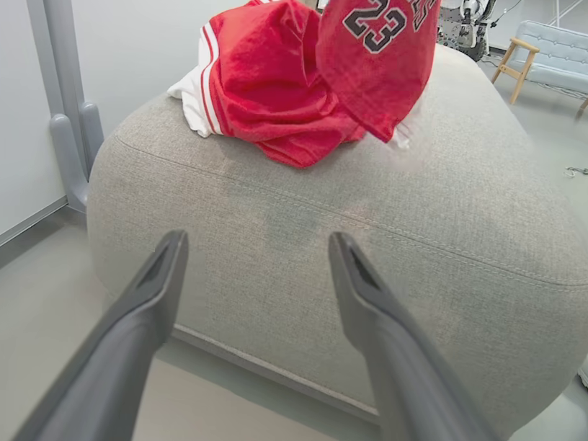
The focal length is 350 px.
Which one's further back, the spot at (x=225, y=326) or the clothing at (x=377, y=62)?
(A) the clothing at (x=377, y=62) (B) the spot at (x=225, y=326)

(B) the spot at (x=225, y=326)

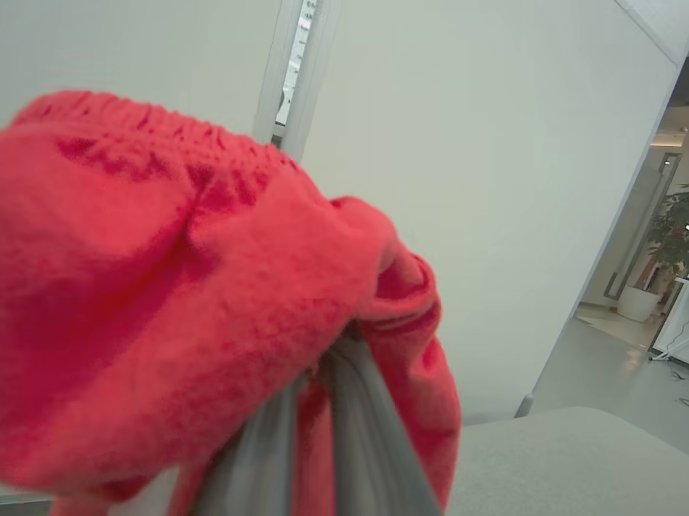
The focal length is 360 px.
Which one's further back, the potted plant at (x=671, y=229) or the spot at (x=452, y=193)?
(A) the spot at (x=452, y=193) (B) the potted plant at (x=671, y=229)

(B) the potted plant at (x=671, y=229)

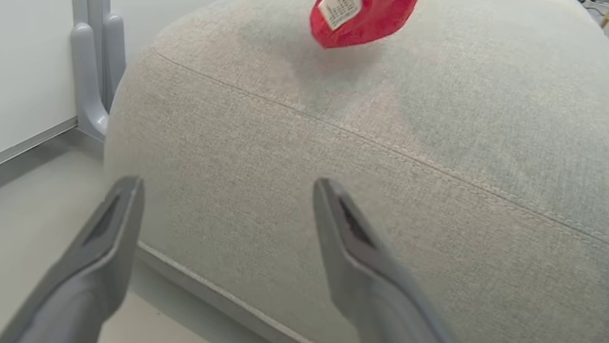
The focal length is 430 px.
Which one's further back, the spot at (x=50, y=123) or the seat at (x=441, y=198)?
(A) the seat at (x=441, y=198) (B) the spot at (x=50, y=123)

(B) the spot at (x=50, y=123)

